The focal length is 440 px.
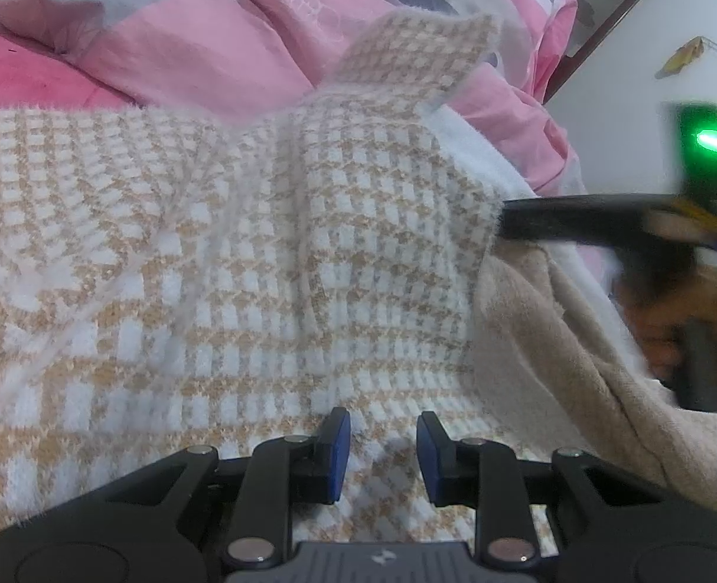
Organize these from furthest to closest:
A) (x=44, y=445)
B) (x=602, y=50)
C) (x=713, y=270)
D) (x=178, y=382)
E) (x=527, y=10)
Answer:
1. (x=602, y=50)
2. (x=527, y=10)
3. (x=713, y=270)
4. (x=178, y=382)
5. (x=44, y=445)

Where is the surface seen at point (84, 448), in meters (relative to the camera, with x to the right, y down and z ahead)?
(-0.066, 0.036, 0.086)

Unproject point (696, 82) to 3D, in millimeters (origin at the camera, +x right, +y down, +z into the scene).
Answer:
(1232, -814, 1148)

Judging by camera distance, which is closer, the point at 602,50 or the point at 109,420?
the point at 109,420

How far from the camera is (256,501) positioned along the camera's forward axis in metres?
0.073

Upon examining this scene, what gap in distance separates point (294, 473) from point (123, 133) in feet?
0.580

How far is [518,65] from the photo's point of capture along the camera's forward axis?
50.3 centimetres

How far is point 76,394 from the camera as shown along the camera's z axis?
9.0 cm

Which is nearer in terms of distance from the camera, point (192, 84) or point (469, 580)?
point (469, 580)

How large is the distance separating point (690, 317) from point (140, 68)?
1.205 ft

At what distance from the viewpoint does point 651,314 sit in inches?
8.31

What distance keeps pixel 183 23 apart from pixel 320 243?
227 mm

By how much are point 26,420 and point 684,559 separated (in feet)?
0.431

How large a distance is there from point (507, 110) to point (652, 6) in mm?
1804

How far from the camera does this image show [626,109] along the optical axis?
4.552ft

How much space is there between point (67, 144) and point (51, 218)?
5.2 centimetres

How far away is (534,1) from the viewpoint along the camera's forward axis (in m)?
0.463

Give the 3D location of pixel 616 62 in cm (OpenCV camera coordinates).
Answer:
(105.8, -98.9, 144.8)

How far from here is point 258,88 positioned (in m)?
0.274

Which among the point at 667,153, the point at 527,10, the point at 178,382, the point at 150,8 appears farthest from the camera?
the point at 667,153

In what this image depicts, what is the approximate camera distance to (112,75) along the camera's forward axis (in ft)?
0.760

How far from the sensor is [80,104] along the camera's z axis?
0.666 feet

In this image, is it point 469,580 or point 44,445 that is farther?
point 44,445
